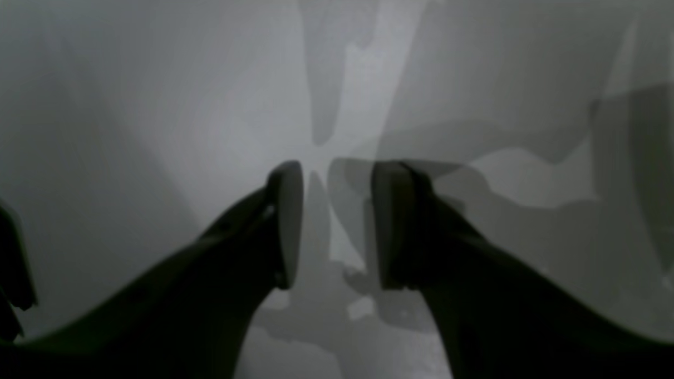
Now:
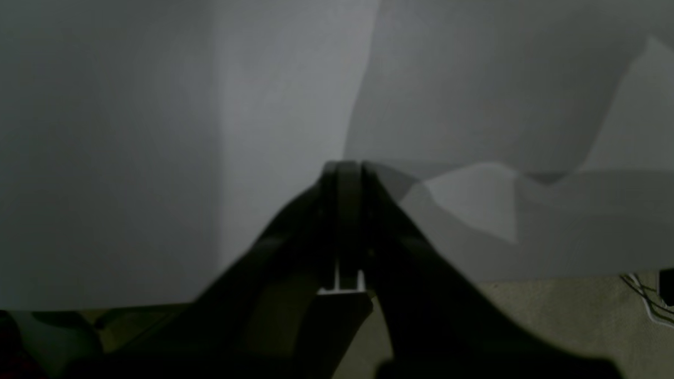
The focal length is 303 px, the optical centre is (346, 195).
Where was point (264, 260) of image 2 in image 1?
on the gripper
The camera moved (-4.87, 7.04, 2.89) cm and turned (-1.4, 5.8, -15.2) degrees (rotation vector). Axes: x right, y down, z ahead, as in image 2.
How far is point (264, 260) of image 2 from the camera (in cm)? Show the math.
Same point in image 1: it moves with the camera, so can't triangulate
Estimated depth ~ 6.8 cm
